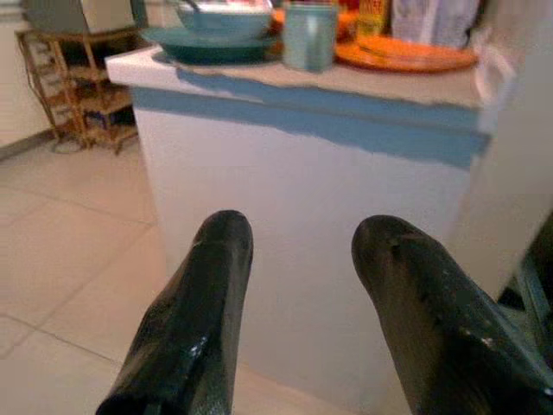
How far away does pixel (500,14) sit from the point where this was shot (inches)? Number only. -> 20.1
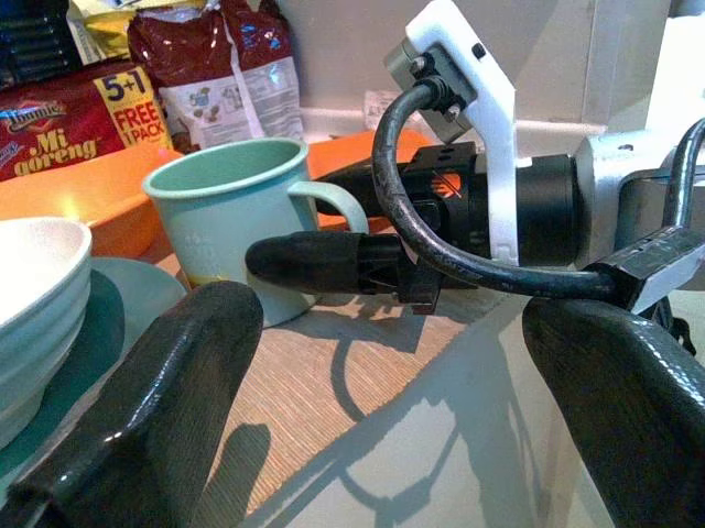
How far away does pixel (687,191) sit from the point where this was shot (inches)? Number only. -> 4.8
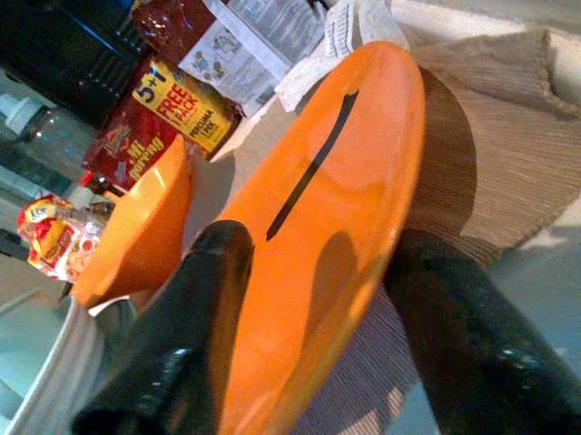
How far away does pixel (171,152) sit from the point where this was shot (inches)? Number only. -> 15.2
